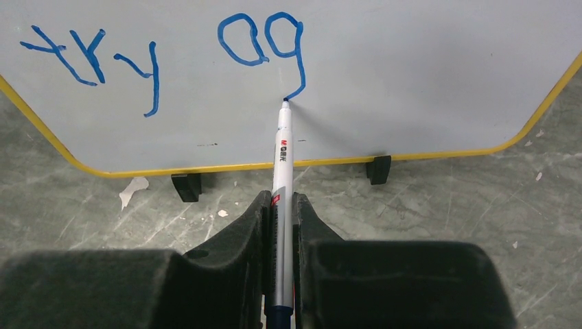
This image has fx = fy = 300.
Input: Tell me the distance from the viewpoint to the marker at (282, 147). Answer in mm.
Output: 153 millimeters.
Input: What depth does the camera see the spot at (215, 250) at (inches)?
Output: 3.2 inches.
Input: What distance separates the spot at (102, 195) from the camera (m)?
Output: 0.263 meters.
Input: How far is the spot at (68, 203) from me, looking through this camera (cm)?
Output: 26.2 centimeters.
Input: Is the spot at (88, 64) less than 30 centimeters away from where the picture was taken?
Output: Yes.
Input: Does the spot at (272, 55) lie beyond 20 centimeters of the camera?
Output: No.
